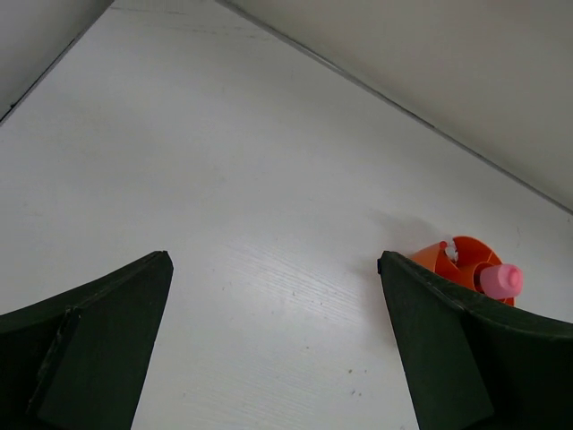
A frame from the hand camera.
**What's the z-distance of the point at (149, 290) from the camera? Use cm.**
Around 12.8 cm.

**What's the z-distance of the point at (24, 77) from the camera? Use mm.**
Around 452 mm.

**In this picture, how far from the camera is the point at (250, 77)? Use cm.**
Around 57.4 cm.

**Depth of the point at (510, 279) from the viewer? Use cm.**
Around 43.3 cm.

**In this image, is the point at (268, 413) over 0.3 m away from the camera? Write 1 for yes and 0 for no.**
1

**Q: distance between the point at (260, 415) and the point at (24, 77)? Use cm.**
Around 52.3 cm.

